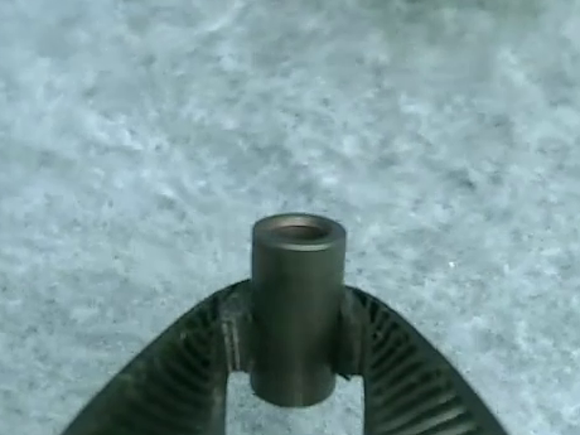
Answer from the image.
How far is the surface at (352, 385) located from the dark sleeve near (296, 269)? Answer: Measured point to point, the surface at (352, 385) and the dark sleeve near (296, 269) are 6.8 cm apart.
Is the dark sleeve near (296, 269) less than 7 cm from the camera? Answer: No
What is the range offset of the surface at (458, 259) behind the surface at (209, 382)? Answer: In this image, the surface at (458, 259) is behind the surface at (209, 382) by roughly 5.3 cm.
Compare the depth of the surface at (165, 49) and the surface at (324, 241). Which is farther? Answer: Between the surface at (165, 49) and the surface at (324, 241), the greater distance from the camera belongs to the surface at (165, 49).
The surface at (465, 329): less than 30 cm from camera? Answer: Yes
